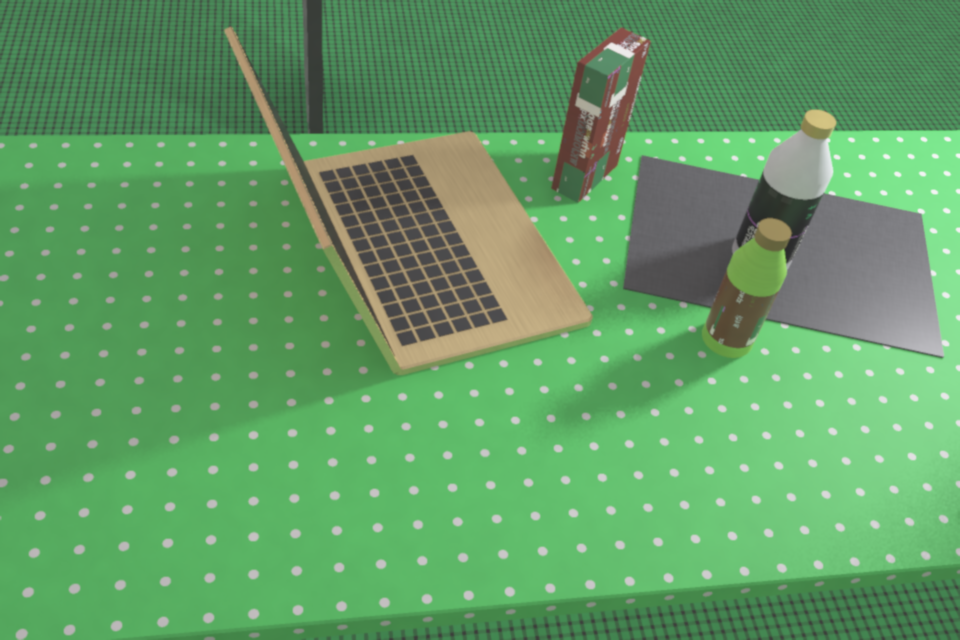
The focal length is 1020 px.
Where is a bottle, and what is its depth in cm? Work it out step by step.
Location: (748, 291)
Edge pixels: (724, 276), (774, 298)
Apparent span = sqrt((774 - 724)**2 + (298 - 276)**2) = 55 px
Physical span ~ 5.1 cm
Depth = focal length * physical span / apparent span = 1020 * 5.1 / 55 = 94.6 cm
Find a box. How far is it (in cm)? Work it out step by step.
Location: (599, 113)
Edge pixels: (574, 200), (620, 28)
Apparent span = sqrt((620 - 574)**2 + (200 - 28)**2) = 178 px
Physical span ~ 19.1 cm
Depth = focal length * physical span / apparent span = 1020 * 19.1 / 178 = 109.4 cm
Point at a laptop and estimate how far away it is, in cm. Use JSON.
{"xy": [428, 244], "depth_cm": 106.1}
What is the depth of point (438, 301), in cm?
100.9
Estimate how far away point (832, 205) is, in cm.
119.1
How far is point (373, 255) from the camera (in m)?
1.04
